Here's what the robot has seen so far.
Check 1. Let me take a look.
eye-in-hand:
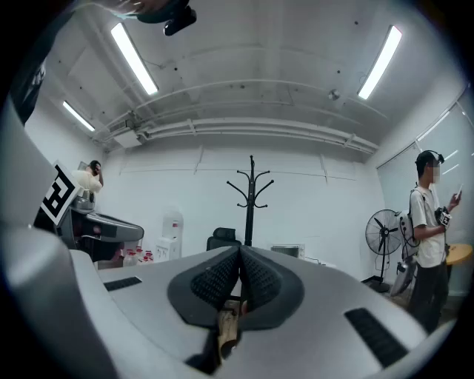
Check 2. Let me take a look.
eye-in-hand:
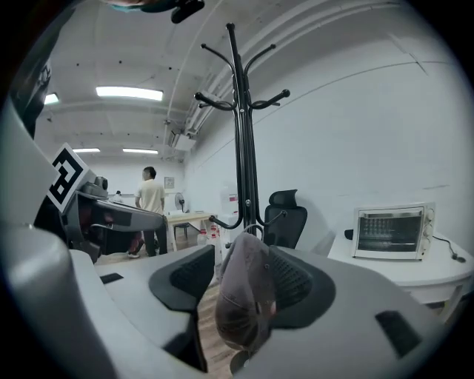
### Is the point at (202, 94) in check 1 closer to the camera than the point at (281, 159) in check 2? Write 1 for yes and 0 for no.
0

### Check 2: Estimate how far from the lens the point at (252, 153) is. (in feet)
about 0.9 feet

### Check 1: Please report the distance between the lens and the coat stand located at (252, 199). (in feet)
about 2.8 feet

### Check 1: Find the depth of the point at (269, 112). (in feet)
about 7.3 feet

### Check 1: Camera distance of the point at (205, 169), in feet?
about 7.0 feet

